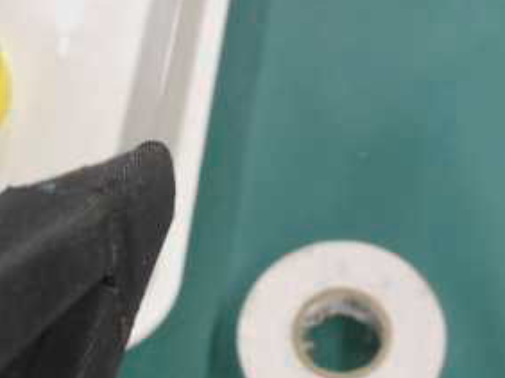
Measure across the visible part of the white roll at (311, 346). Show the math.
Real size ≈ 7.5 cm
Edges: (237, 346), (445, 346)
Apparent size = 445 - 237 = 208 px
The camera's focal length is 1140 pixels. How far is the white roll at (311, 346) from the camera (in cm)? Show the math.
Distance from the camera = focal length · real size / apparent size = 1140 · 7.5 / 208 = 41.1 cm
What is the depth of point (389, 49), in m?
0.507
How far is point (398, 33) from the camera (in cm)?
51.2
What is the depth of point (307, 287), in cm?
42.5
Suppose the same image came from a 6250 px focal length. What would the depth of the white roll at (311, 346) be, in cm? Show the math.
Distance from the camera = focal length · real size / apparent size = 6250 · 7.5 / 208 = 225.4 cm
